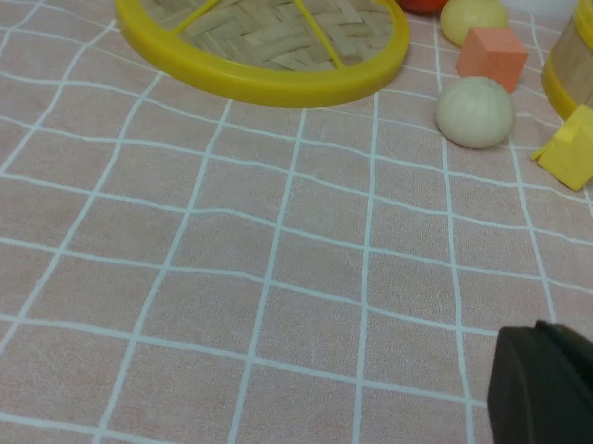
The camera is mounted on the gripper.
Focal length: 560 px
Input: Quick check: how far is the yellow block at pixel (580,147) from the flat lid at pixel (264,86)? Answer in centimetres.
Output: Looks like 20.1 cm.
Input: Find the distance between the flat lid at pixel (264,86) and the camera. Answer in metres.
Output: Roughly 0.356 m.
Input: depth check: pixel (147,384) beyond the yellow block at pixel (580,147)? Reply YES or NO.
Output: NO
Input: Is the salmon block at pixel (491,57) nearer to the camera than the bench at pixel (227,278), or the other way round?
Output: The bench is the nearer one.
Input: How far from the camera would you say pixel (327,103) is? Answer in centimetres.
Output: About 37.4 cm.
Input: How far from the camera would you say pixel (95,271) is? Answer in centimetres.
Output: Looks like 25.2 cm.
